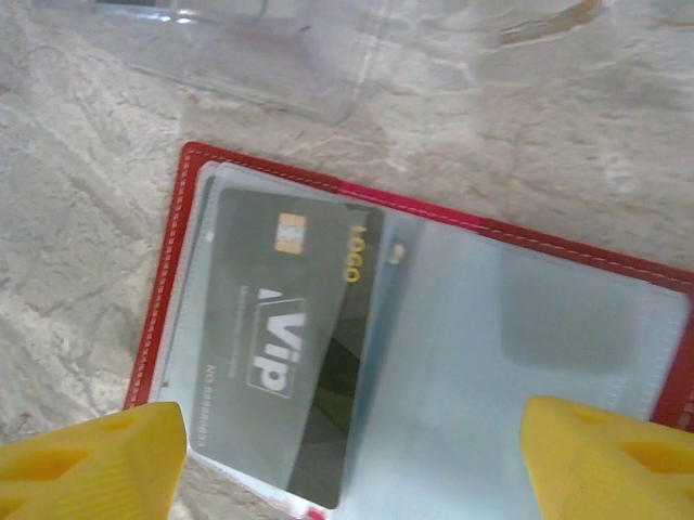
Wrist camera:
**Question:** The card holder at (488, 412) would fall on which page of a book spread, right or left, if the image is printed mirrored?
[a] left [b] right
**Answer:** [a] left

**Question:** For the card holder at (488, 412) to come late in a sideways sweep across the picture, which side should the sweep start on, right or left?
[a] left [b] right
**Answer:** [a] left

